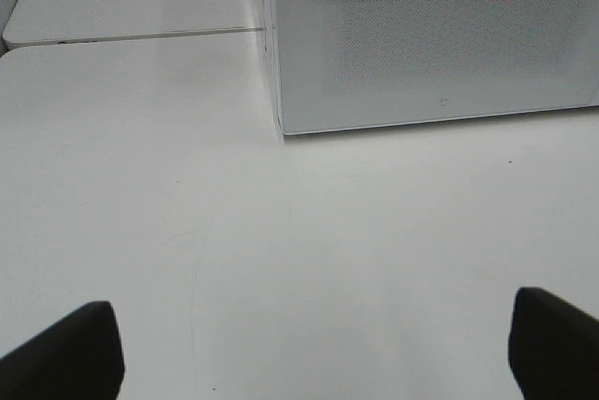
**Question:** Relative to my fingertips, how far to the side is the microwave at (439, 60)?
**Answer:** 125 mm to the right, roughly.

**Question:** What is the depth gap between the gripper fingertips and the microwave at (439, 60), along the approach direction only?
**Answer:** 403 mm or so.

